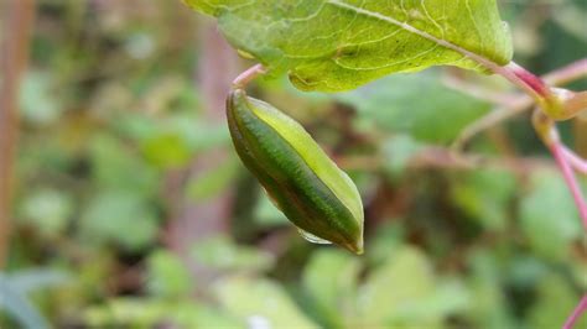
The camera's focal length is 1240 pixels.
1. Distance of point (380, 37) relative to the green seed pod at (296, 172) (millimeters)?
16
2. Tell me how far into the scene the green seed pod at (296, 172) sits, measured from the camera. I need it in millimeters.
120
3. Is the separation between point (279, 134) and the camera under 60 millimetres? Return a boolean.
false
